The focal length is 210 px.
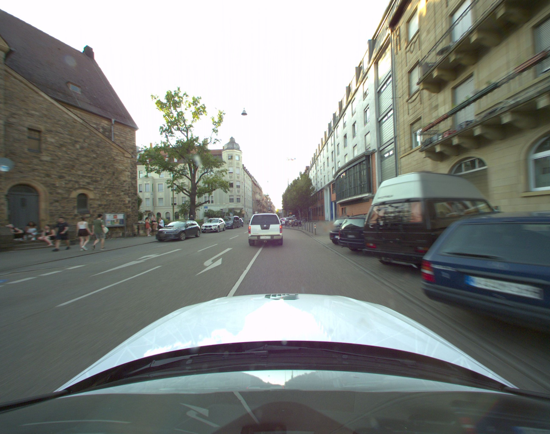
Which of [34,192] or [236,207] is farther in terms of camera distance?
[236,207]

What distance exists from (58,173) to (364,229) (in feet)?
61.2

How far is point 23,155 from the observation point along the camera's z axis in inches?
476

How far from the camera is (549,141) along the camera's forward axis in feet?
26.1

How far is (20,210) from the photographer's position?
12111 millimetres

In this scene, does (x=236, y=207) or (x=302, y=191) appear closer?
(x=302, y=191)

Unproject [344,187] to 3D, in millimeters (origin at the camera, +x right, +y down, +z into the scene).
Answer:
(8363, -3524, 26047)

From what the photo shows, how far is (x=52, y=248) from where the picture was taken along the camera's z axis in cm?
1124

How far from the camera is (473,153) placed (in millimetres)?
9182

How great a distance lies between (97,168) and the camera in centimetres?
1522

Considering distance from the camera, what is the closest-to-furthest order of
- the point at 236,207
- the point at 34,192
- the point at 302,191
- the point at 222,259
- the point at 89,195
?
1. the point at 222,259
2. the point at 34,192
3. the point at 89,195
4. the point at 302,191
5. the point at 236,207

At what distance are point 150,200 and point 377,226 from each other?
5803 cm

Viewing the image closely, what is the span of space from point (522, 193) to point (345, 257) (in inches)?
259

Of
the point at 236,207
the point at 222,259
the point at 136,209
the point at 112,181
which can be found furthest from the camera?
the point at 236,207

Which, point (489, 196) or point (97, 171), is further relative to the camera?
point (97, 171)

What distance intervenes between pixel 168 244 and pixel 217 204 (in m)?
40.4

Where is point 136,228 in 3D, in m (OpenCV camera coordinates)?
(-12.16, 1.05, 17.52)

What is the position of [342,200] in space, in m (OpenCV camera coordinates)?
(8.55, -2.05, 27.83)

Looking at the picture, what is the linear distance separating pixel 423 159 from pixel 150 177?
2245 inches

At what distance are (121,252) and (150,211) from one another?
4815 centimetres

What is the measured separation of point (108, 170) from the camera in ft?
52.3

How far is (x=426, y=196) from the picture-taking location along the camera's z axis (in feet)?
15.8

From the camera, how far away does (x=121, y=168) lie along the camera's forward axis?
16754mm
